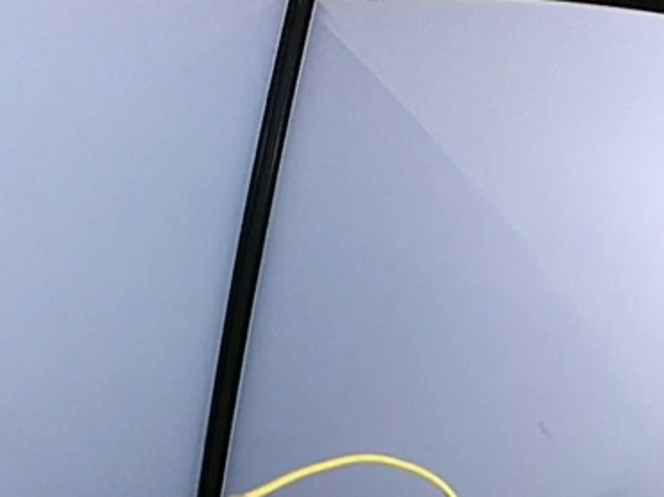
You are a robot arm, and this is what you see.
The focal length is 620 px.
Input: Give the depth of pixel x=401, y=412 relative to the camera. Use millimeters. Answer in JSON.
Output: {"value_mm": 828}
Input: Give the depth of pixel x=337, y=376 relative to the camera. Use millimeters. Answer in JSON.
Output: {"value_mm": 889}
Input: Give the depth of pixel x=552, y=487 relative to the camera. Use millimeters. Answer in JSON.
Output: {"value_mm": 704}
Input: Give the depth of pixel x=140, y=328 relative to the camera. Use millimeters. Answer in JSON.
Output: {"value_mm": 823}
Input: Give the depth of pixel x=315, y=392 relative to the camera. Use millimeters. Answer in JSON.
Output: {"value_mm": 909}
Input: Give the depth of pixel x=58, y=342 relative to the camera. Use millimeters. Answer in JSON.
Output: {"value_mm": 708}
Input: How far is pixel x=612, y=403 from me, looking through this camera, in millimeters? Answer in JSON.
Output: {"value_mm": 674}
